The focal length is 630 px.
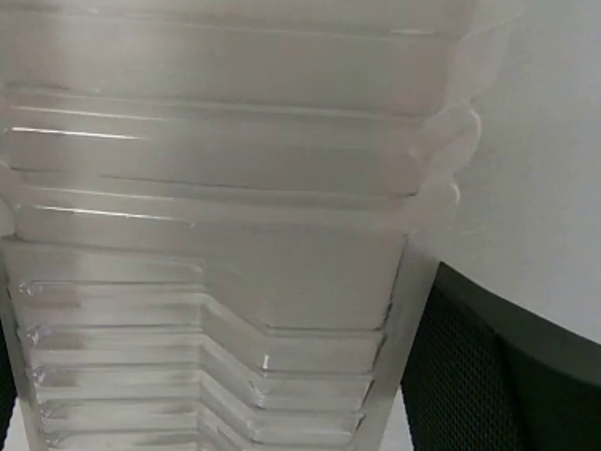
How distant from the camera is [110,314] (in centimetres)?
11.3

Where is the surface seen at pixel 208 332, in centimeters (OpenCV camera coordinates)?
(-1.7, 2.0, 11.6)

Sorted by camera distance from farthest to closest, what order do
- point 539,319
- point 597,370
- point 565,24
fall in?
point 565,24 > point 539,319 > point 597,370

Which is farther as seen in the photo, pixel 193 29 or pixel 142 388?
pixel 142 388

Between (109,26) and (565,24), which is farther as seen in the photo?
(565,24)

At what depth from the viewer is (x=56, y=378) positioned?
0.120 metres

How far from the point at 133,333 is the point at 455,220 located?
0.525 ft

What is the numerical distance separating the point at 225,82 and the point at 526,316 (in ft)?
0.187

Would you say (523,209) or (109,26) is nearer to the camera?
(109,26)

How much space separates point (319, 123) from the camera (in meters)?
0.095

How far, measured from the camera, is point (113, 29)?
8.4 cm

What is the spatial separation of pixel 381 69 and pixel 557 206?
0.175 meters

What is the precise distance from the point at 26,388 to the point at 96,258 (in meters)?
0.037

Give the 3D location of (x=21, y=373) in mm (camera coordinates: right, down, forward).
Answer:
(-56, 30, 122)

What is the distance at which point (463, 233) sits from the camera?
0.248 metres

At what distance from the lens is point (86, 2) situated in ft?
0.267

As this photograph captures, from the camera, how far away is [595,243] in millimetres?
250

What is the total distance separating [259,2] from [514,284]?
20.4 centimetres

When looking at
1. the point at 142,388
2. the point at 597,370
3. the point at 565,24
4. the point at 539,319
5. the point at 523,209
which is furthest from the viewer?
the point at 523,209

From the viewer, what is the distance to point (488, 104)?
8.84 inches

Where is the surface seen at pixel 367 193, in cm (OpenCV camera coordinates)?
(1.1, -0.5, 10.3)

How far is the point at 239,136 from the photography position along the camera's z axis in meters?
0.095
